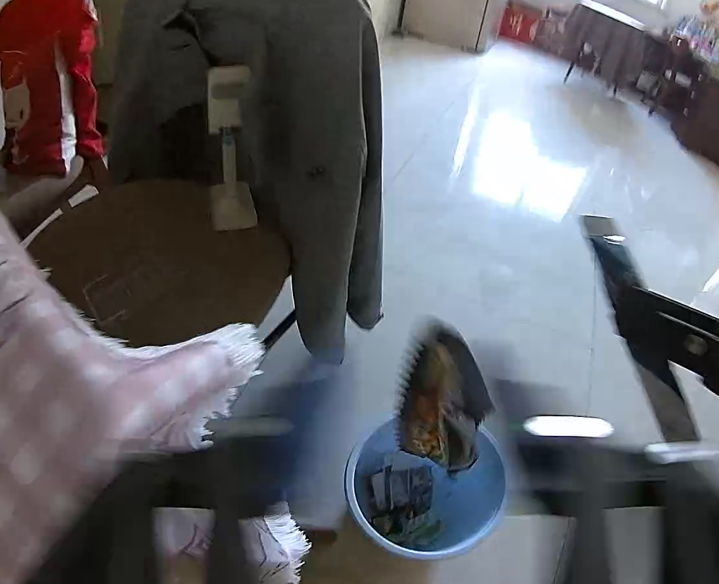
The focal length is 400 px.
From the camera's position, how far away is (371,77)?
1.335 ft

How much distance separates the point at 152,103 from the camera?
58.7cm

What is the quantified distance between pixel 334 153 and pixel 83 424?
405 millimetres

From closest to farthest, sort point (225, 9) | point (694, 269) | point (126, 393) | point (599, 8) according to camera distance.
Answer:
point (126, 393), point (225, 9), point (694, 269), point (599, 8)

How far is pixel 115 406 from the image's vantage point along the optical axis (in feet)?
0.397

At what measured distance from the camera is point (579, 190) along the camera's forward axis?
1522mm

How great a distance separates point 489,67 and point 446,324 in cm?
231.5

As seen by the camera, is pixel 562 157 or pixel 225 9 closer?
pixel 225 9

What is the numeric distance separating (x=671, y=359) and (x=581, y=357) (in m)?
1.024

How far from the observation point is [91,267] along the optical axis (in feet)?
1.691

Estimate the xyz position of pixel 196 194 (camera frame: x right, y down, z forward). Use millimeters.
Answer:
(-292, -164, 656)

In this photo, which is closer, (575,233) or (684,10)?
(575,233)

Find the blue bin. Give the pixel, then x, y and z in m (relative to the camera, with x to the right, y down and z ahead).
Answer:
[425,491], at (0.116, 0.388, 0.706)

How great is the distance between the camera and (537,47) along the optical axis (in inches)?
121.31

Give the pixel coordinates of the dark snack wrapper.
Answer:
(442, 402)

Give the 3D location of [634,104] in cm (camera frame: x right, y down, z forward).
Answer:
(230.8, -156.1, 255.2)

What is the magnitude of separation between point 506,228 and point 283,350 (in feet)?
2.804

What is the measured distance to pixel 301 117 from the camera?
1.477 ft

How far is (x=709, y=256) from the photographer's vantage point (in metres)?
1.336
